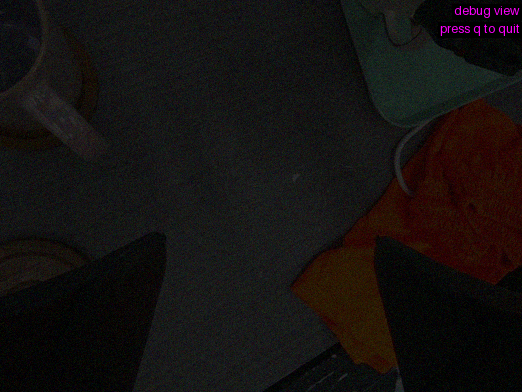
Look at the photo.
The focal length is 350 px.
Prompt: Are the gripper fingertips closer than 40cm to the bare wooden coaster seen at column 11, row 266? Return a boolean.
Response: true

